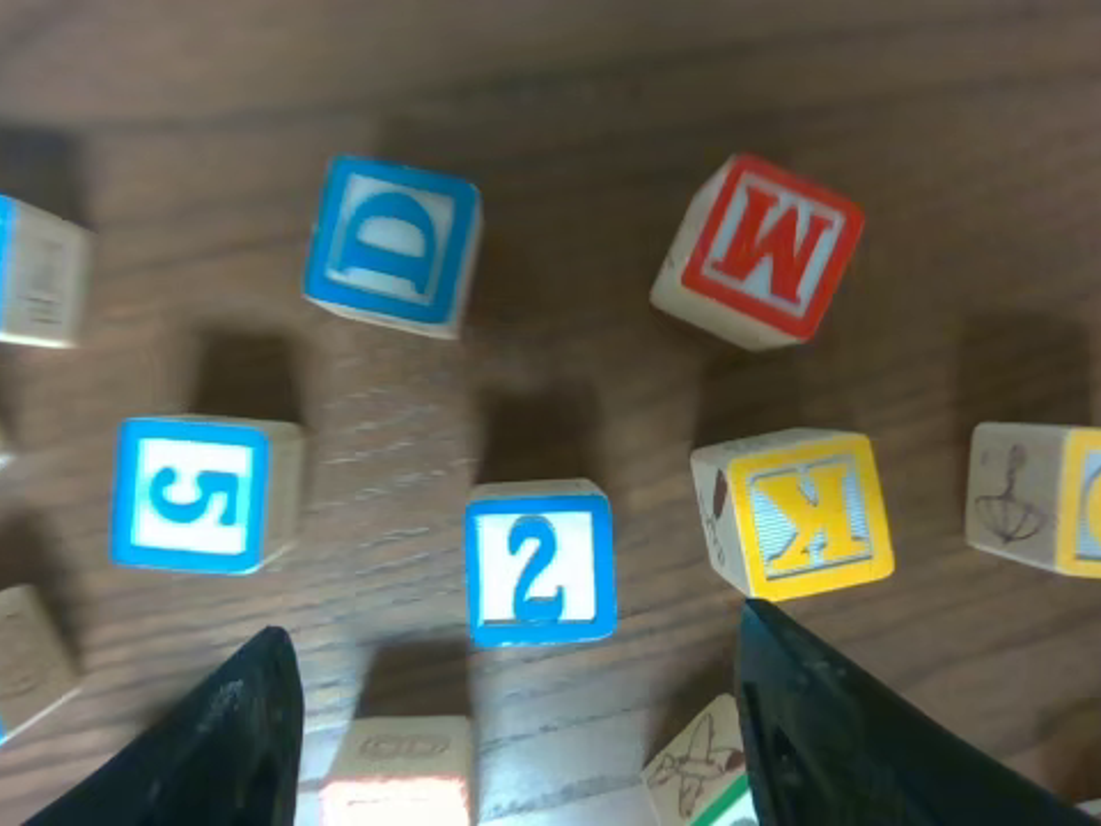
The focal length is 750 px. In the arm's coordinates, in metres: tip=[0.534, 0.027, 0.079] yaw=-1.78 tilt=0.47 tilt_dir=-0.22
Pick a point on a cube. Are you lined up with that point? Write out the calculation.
Cube: at (393, 253)
Spot straight below the gripper: (494, 593)
Error right in the image ≈ -0.021 m
Error up in the image ≈ 0.068 m
Image right, in the arm's axes = (cos(yaw), sin(yaw)) = (cos(-1.78), sin(-1.78)) = (-0.208, -0.978)
Image up, in the arm's axes = (-sin(yaw), cos(yaw)) = (0.978, -0.208)
Move = error right × image right + error up × image up = -0.021 × (-0.208, -0.978) + 0.068 × (0.978, -0.208) = (0.071, 0.006) m
Target = tip + move = (0.534, 0.027) + (0.071, 0.006) = (0.605, 0.033) m
Length of the move = √(0.071² + 0.006²) = 0.071 m
Lined up (within 0.02 m)? 0.071 ≥ 0.02, so no
